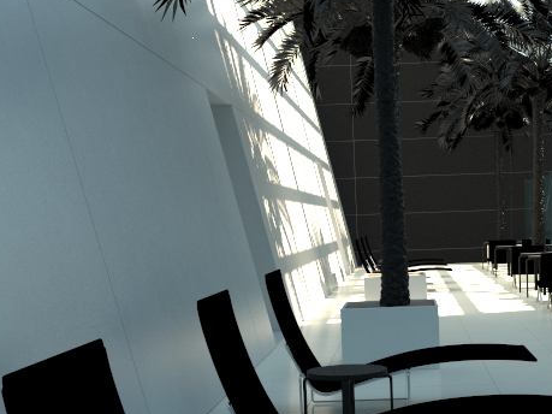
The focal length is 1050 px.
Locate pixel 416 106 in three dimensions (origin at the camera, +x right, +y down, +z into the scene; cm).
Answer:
(472, -332, 3560)

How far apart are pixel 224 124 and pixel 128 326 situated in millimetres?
8397

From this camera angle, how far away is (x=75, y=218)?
6.68 metres

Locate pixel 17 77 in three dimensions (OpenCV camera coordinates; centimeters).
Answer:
(-147, -72, 642)

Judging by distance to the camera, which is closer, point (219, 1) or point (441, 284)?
point (219, 1)

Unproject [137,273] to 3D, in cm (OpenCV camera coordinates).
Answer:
(-99, 49, 772)

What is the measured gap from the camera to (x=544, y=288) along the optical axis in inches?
771

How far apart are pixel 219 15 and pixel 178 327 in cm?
911

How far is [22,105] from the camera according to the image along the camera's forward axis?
6355 millimetres

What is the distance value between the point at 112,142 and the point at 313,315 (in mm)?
9672

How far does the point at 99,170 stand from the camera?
297 inches

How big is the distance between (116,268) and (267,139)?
1158 cm

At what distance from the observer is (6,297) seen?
17.2 ft

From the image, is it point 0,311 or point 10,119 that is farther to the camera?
point 10,119

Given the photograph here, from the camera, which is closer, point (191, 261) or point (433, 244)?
point (191, 261)

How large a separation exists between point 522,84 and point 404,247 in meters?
13.8

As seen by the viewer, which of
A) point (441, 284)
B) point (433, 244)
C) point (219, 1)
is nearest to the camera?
point (219, 1)

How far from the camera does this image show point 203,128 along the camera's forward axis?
487 inches

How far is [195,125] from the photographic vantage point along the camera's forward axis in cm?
1185

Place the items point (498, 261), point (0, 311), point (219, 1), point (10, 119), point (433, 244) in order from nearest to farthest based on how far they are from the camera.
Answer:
1. point (0, 311)
2. point (10, 119)
3. point (219, 1)
4. point (498, 261)
5. point (433, 244)

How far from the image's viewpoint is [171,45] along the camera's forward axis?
11790mm

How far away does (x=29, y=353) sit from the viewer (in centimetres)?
530

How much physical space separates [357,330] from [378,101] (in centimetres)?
242
